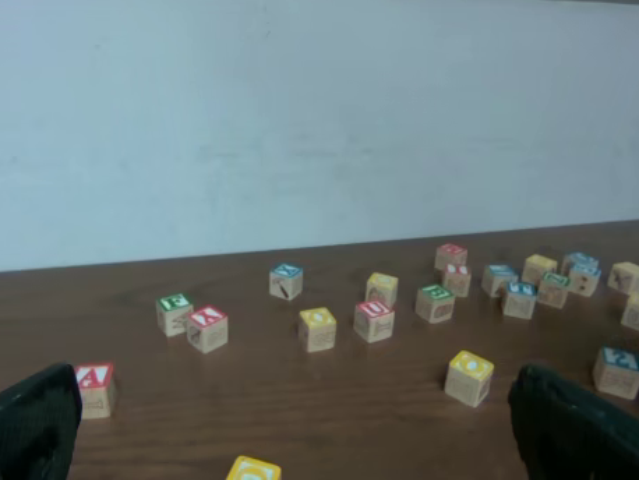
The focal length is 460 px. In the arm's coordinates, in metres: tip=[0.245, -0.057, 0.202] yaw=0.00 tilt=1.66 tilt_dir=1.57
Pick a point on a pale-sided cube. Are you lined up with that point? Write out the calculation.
Pale-sided cube: at (618, 373)
Where the gripper would land if it went straight down: below the picture
Error right in the picture ≈ 0.296 m
Error up in the picture ≈ 0.246 m
Picture right, in the arm's axes = (cos(yaw), sin(yaw)) = (cos(0.00), sin(0.00)) = (1.000, 0.000)
Picture up, in the arm's axes = (-sin(yaw), cos(yaw)) = (0.000, 1.000)
Move = error right × picture right + error up × picture up = 0.296 × (1.000, 0.000) + 0.246 × (0.000, 1.000) = (0.296, 0.246) m
Goal = tip + move = (0.245, -0.057) + (0.296, 0.246) = (0.541, 0.189) m
Length of the move = √(0.296² + 0.246²) = 0.385 m
Lined up (within 0.02 m)? 0.385 ≥ 0.02, so no
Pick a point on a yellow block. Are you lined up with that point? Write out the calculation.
Yellow block: at (476, 367)
Where the gripper would land if it went straight down: below the picture
Error right in the picture ≈ 0.166 m
Error up in the picture ≈ 0.241 m
Picture right, in the arm's axes = (cos(yaw), sin(yaw)) = (cos(0.00), sin(0.00)) = (1.000, 0.000)
Picture up, in the arm's axes = (-sin(yaw), cos(yaw)) = (0.000, 1.000)
Move = error right × picture right + error up × picture up = 0.166 × (1.000, 0.000) + 0.241 × (0.000, 1.000) = (0.166, 0.241) m
Goal = tip + move = (0.245, -0.057) + (0.166, 0.241) = (0.411, 0.184) m
Length of the move = √(0.166² + 0.241²) = 0.293 m
Lined up (within 0.02 m)? 0.293 ≥ 0.02, so no
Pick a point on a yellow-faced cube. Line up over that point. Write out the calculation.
Yellow-faced cube: at (318, 325)
Where the gripper would land if it went straight down: below the picture
Error right in the picture ≈ 0.034 m
Error up in the picture ≈ 0.300 m
Picture right, in the arm's axes = (cos(yaw), sin(yaw)) = (cos(0.00), sin(0.00)) = (1.000, 0.000)
Picture up, in the arm's axes = (-sin(yaw), cos(yaw)) = (0.000, 1.000)
Move = error right × picture right + error up × picture up = 0.034 × (1.000, 0.000) + 0.300 × (0.000, 1.000) = (0.034, 0.300) m
Goal = tip + move = (0.245, -0.057) + (0.034, 0.300) = (0.279, 0.243) m
Length of the move = √(0.034² + 0.300²) = 0.302 m
Lined up to begin with (within 0.02 m)? 0.302 ≥ 0.02, so no
